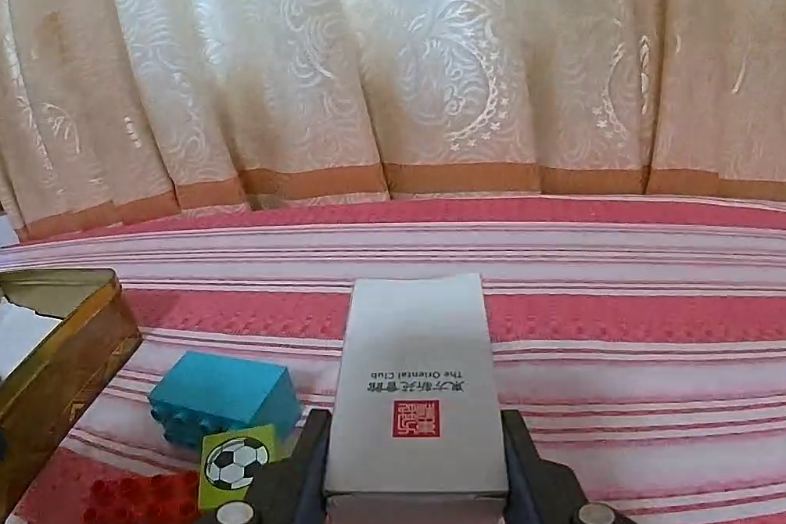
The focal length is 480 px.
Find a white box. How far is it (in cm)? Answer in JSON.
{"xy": [415, 386], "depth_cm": 11.8}
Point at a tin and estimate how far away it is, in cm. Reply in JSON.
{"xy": [84, 386], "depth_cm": 23.8}
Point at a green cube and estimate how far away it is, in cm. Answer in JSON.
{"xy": [237, 459], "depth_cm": 16.7}
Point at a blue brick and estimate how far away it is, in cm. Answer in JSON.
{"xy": [227, 394], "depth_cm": 20.1}
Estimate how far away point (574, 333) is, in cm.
26.5
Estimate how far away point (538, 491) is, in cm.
8.5
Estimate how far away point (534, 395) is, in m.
0.227
